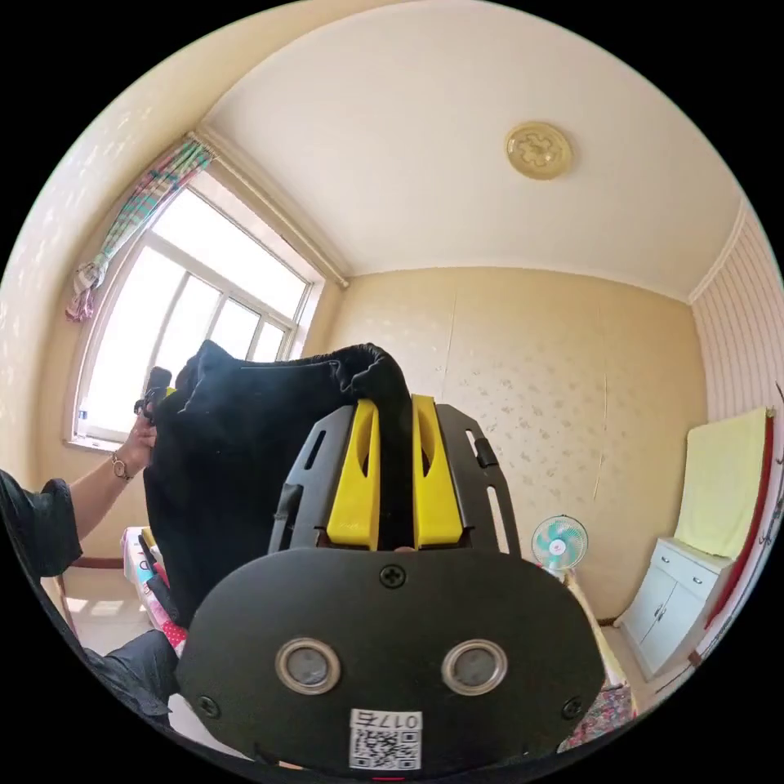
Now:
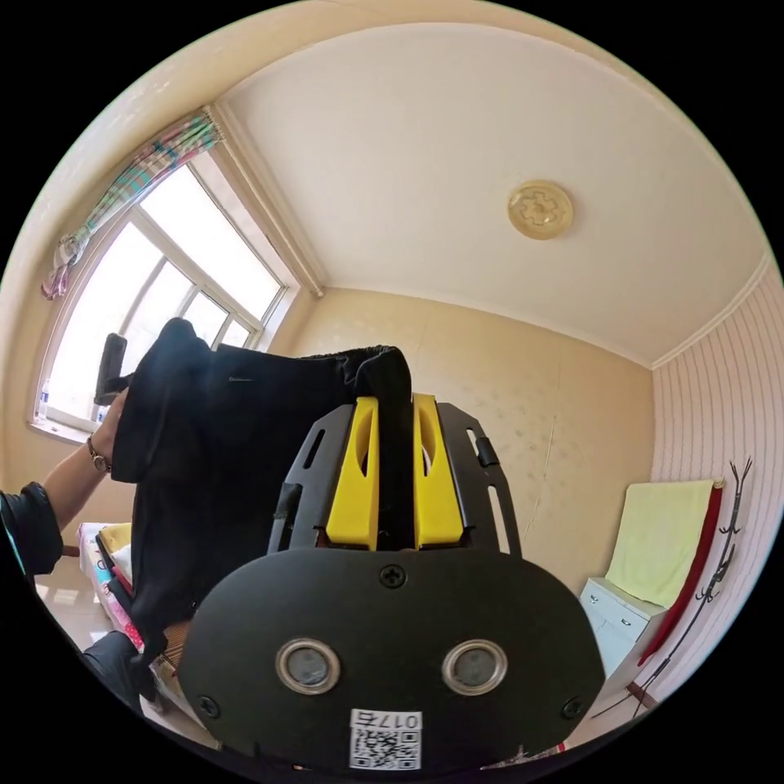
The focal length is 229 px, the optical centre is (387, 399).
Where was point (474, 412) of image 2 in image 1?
[522, 370]
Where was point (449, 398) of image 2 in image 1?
[493, 359]
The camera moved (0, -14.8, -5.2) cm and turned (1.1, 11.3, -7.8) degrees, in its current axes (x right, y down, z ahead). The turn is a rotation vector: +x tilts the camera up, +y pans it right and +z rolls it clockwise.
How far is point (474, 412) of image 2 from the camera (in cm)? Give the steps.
In image 1: (522, 370)
Lens distortion: too large to triangulate
Estimated depth: about 153.2 cm
